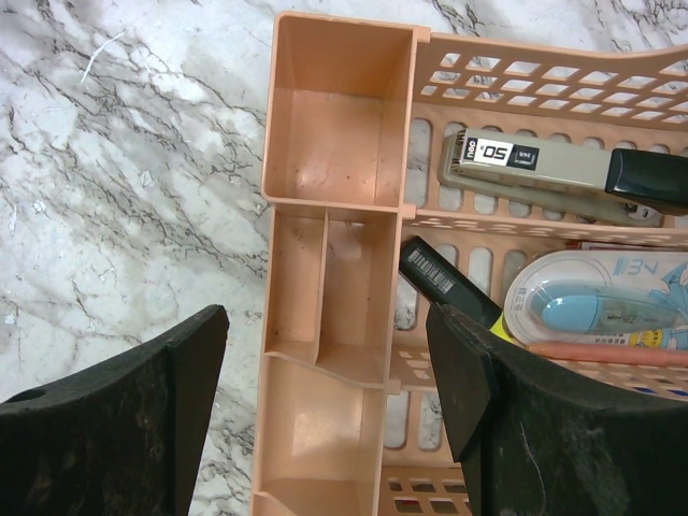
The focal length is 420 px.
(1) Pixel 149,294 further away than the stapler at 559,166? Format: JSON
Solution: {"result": true}
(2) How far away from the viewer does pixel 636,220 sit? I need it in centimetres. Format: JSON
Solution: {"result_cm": 27.7}
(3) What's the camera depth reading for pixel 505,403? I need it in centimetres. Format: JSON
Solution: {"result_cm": 8.4}
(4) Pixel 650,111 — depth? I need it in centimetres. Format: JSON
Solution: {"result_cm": 25.2}
